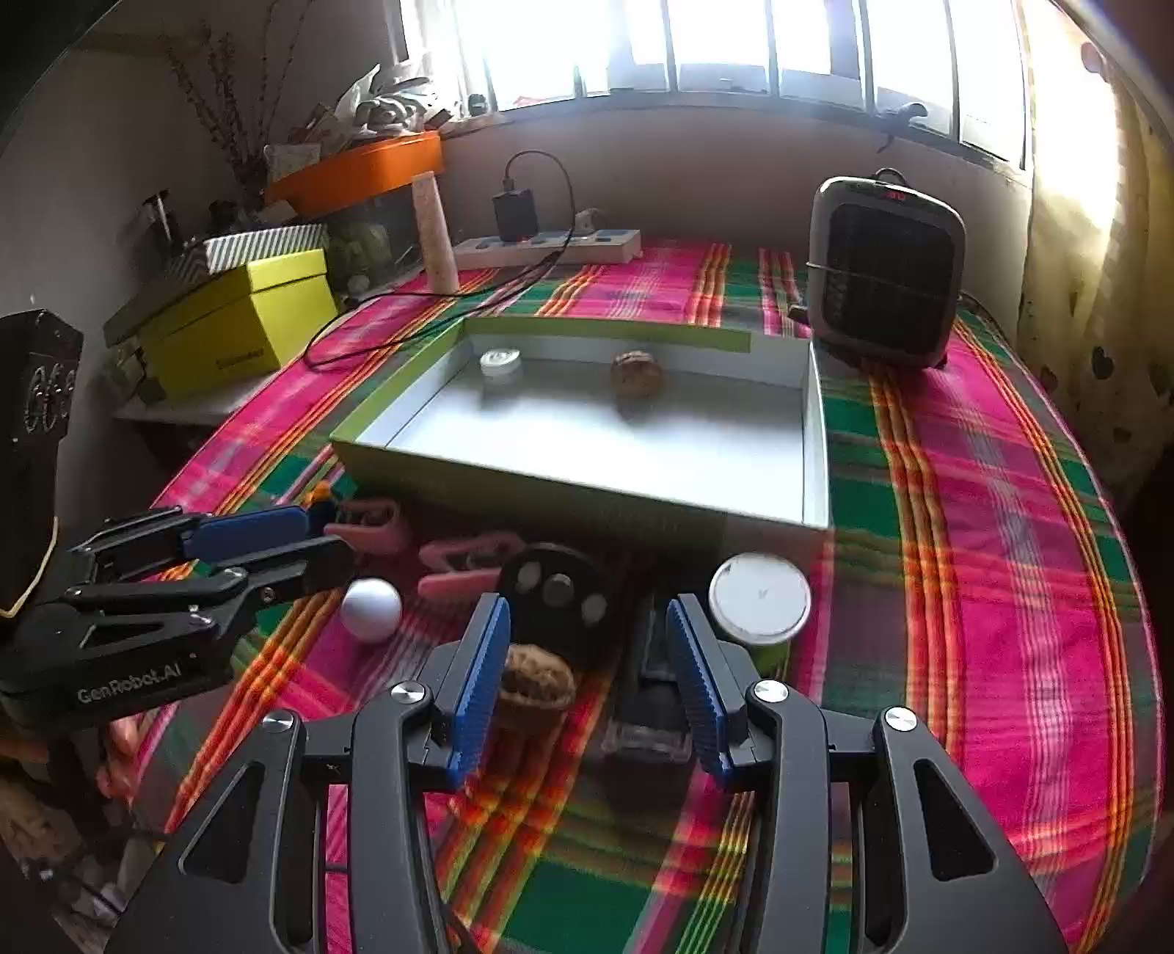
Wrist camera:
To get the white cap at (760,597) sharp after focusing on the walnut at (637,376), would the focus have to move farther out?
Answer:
no
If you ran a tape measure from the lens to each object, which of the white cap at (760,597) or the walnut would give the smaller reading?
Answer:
the white cap
